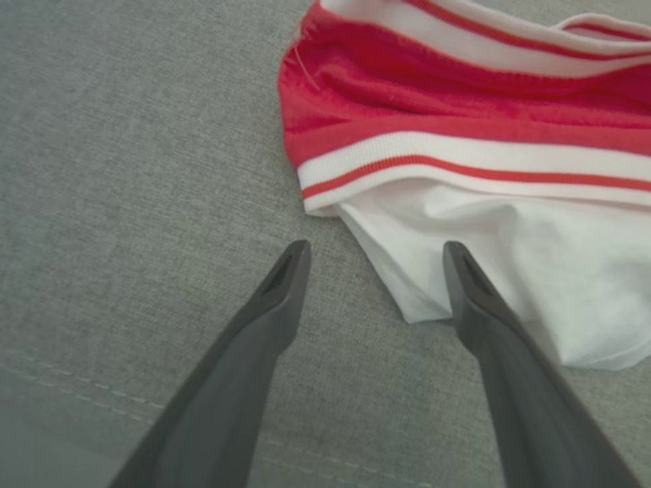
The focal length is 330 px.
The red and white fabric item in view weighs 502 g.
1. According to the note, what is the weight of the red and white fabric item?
502 g
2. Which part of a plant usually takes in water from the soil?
The roots usually take in water from the soil.
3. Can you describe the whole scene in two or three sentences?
Red and white fabric with striped ribbed bands lies bunched up on a grey, woven-looking surface. Two dark gripper fingers reach in from the bottom of the view, and a line of stitching runs across the surface near the lower left.
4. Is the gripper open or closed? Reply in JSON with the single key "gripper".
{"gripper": "open"}
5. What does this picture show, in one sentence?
It shows a gripper's two fingers in front of a red and white piece of cloth resting on a grey fabric surface.
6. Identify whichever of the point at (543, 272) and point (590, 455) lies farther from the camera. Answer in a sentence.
The point at (543, 272) is the farther one.
